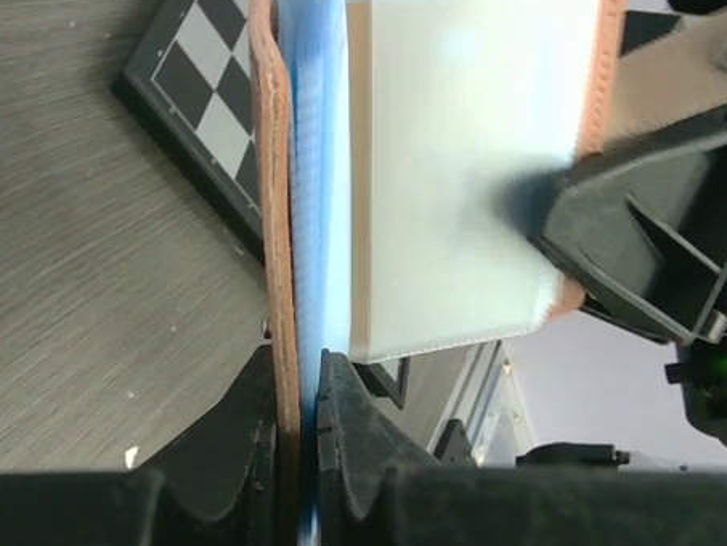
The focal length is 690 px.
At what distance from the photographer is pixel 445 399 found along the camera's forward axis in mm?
656

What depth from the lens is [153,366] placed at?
1.059 feet

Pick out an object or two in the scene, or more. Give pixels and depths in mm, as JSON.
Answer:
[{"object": "cards", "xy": [464, 146], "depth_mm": 158}, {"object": "blue leaf", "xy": [315, 177], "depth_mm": 111}]

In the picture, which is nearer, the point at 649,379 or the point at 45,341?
the point at 45,341

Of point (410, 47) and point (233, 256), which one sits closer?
point (410, 47)

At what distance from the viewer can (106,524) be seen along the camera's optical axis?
0.033 meters

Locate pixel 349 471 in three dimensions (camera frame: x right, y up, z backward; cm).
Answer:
(-0.2, -2.3, -8.0)

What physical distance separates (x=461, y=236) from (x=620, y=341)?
0.676 metres

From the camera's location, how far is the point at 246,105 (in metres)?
0.401

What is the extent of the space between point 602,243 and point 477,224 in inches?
1.40

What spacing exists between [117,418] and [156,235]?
94 millimetres

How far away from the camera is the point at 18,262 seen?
0.266m

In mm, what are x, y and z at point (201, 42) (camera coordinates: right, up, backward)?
(-89, 126, -371)

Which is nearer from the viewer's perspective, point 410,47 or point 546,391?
point 410,47

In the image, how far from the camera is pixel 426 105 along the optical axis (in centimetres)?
14.9

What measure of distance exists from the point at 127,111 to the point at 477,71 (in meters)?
0.240

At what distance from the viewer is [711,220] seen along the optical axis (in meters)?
0.210

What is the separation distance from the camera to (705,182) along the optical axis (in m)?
0.208
